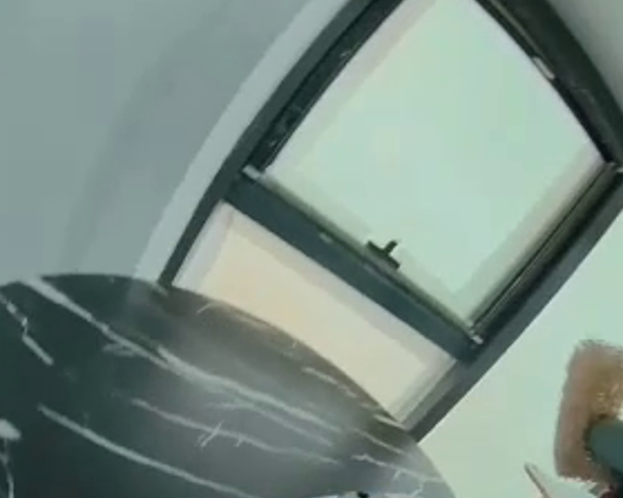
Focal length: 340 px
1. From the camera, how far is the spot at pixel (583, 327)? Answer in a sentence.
Measured from the camera, the spot at pixel (583, 327) is 1059 millimeters away.
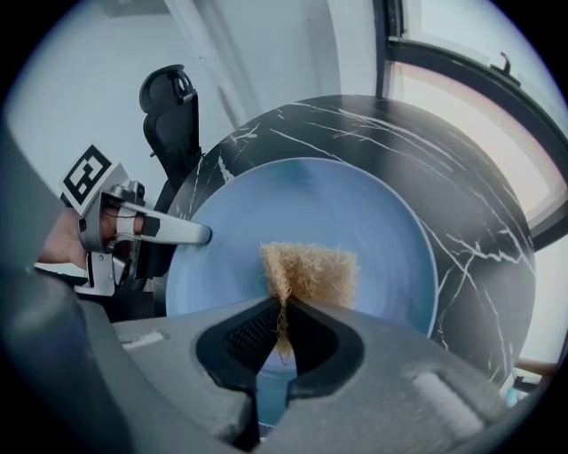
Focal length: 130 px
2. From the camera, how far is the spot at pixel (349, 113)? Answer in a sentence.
Measured from the camera, the spot at pixel (349, 113) is 243 millimeters away.
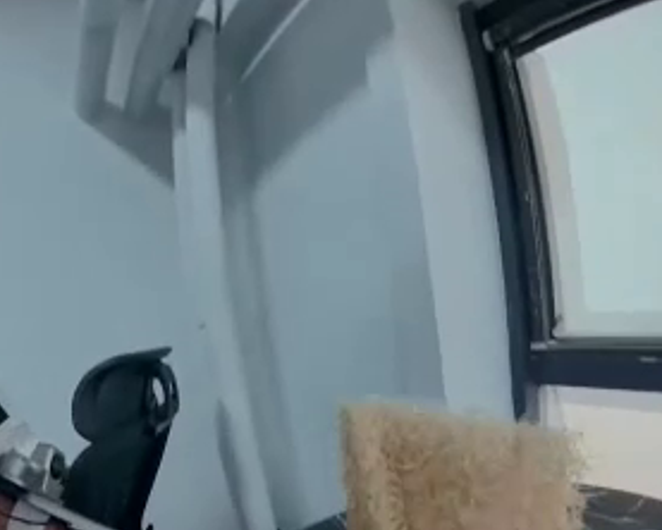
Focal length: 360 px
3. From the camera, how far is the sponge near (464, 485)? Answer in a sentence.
Measured from the camera, the sponge near (464, 485) is 84 millimeters away.
